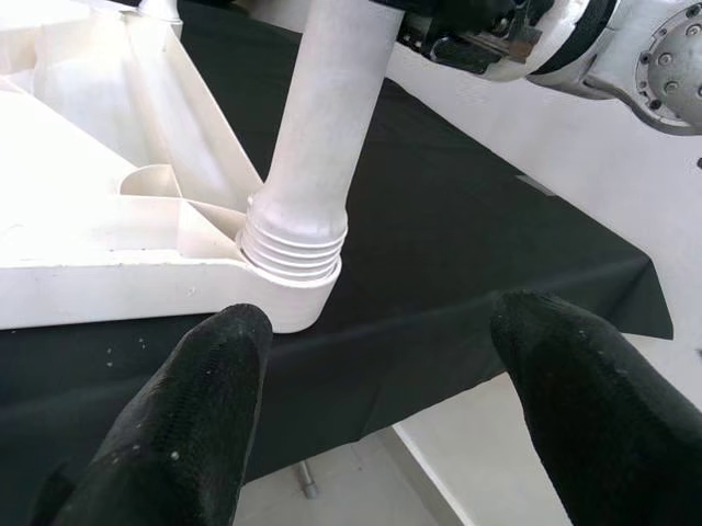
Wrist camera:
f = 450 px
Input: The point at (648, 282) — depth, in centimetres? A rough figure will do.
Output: ~59 cm
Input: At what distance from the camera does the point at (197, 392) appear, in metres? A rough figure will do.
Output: ~0.07 m
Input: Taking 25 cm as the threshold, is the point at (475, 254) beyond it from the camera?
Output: yes
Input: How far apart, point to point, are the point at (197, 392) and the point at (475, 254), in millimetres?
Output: ~376 mm
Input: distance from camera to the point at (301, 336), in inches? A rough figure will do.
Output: ~10 in
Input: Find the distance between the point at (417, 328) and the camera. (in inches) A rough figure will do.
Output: ~12 in
